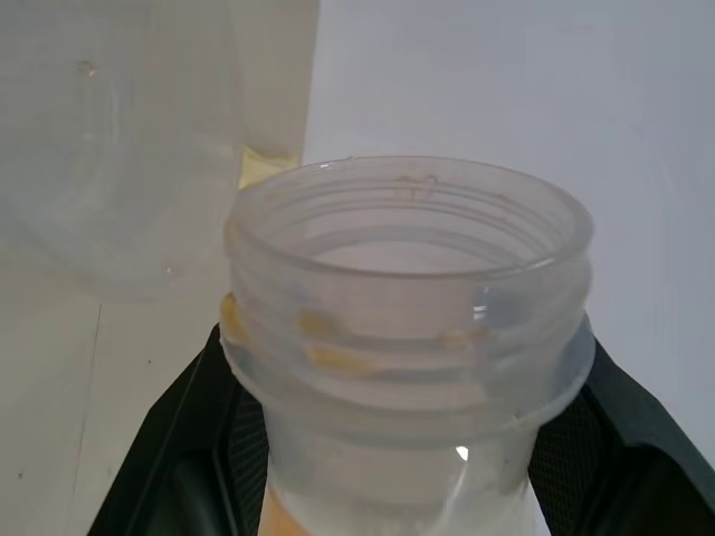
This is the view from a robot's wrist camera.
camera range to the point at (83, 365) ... 10.3 in
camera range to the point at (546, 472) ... 2.8 in
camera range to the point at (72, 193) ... 9.4 in
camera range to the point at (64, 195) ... 9.2 in
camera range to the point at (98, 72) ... 9.8 in
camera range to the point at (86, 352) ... 10.4 in
